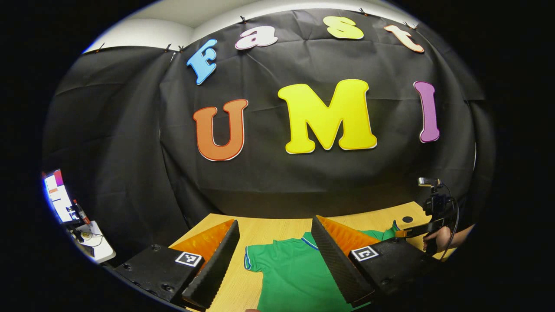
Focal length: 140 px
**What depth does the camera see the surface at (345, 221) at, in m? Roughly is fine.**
Close to 0.42 m.

